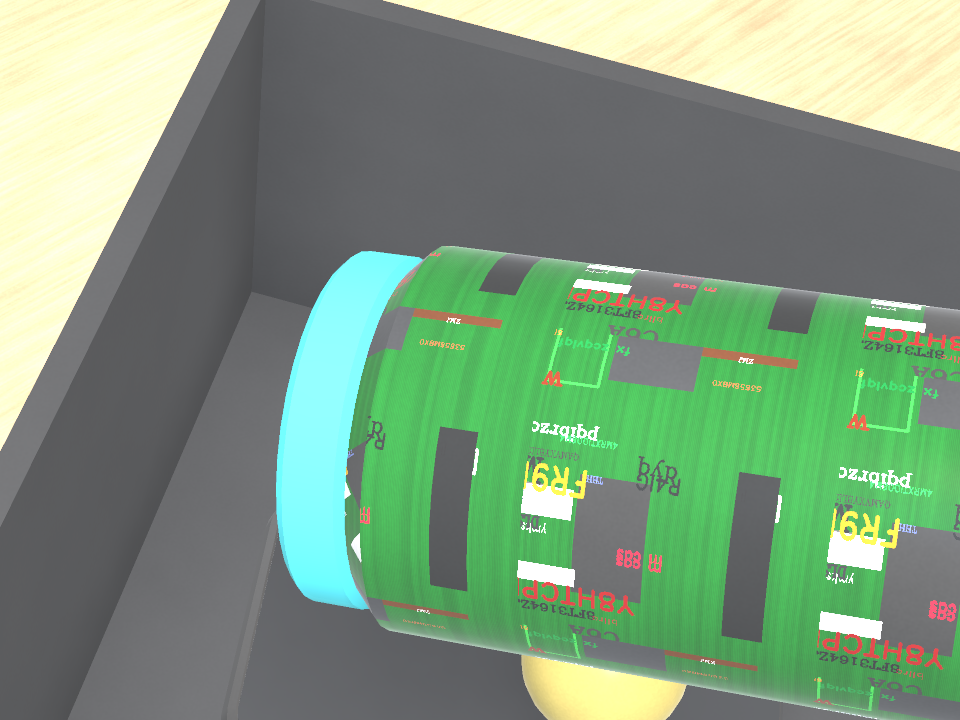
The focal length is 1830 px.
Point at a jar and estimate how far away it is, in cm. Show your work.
Position in the image: (635, 474)
Endpoints: (607, 669), (658, 272)
Size in pixels = sqrt((658 - 607)^2 + (669 - 272)^2) = 400 px
Real size ≈ 8.2 cm
Distance from the camera = focal length * real size / size in pixels = 1830 * 8.2 / 400 = 37.5 cm
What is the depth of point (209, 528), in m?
0.49
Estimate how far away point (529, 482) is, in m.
0.35
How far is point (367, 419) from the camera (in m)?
0.36
